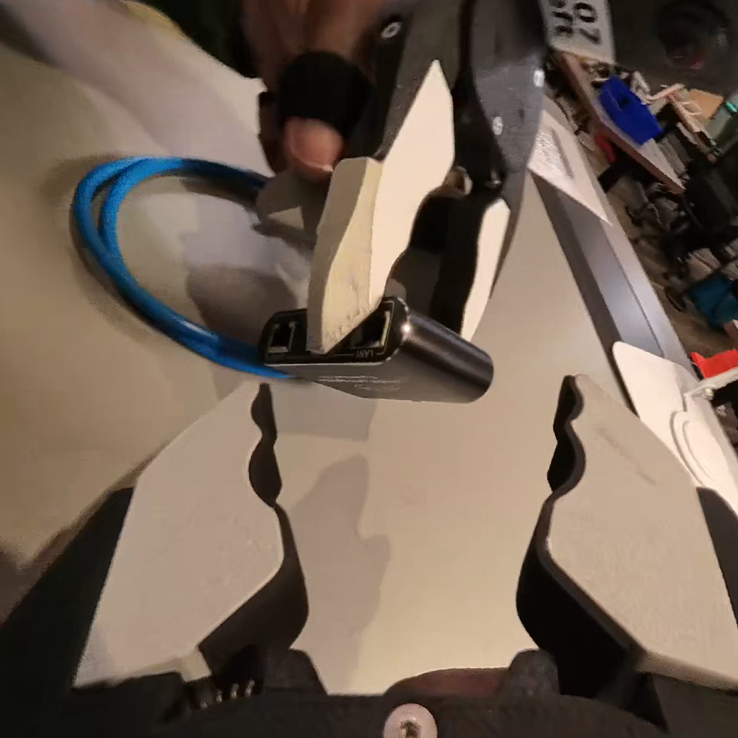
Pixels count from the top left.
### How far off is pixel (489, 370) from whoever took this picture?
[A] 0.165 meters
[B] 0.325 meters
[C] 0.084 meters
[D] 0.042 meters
A

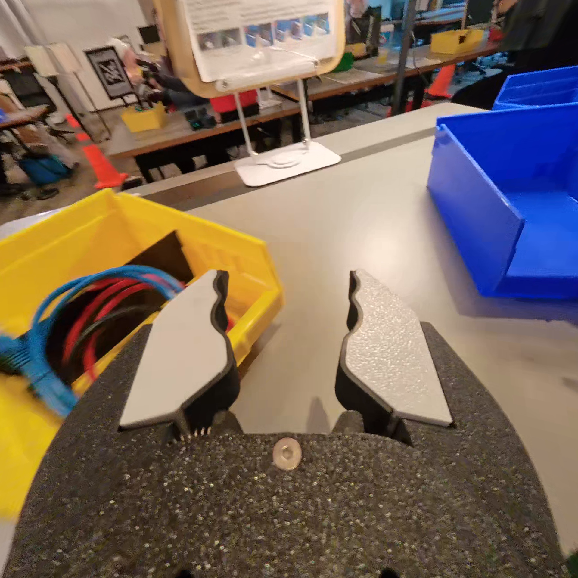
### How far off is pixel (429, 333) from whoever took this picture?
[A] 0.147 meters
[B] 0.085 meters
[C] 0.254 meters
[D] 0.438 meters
B

